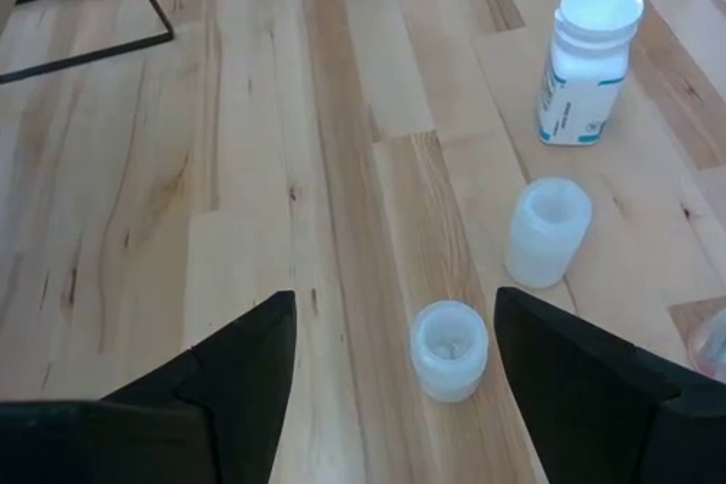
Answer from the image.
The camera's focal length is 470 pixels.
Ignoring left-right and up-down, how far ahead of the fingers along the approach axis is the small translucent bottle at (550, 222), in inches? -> About 3.9 in along the axis.
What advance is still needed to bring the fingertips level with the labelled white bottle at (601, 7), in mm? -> Estimated 159 mm.
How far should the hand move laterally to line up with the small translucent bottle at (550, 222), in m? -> Something like 0.077 m right.
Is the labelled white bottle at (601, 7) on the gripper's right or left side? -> right
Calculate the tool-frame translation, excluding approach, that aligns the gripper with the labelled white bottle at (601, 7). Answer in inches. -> Shift 4.5 in right and 3.2 in up.
